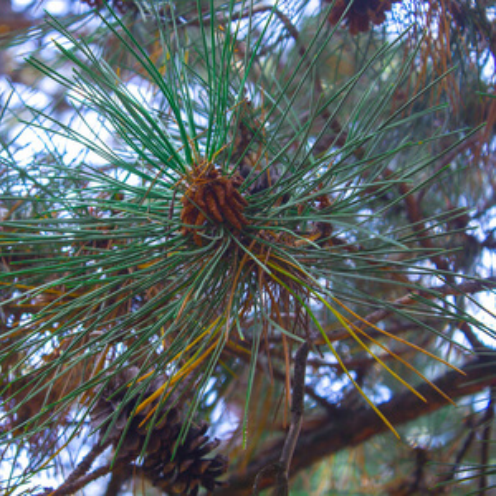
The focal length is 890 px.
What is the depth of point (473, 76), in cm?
66.9
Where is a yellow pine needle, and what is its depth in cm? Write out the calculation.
Pixel: (399, 338)
Edges: (331, 296), (465, 374)
Size in pixels = √((465 - 331)² + (374 - 296)²) = 155 px
Actual size ≈ 8.1 cm
Distance = focal length · actual size / size in pixels = 890 · 8.1 / 155 = 46.5 cm
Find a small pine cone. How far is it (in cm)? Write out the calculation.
Pixel: (139, 420)
Edges: (101, 397), (174, 440)
Size in pixels = √((174 - 101)² + (440 - 397)²) = 85 px
Actual size ≈ 5.6 cm
Distance = focal length · actual size / size in pixels = 890 · 5.6 / 85 = 58.6 cm
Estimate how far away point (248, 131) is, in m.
0.583
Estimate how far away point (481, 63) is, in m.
0.668
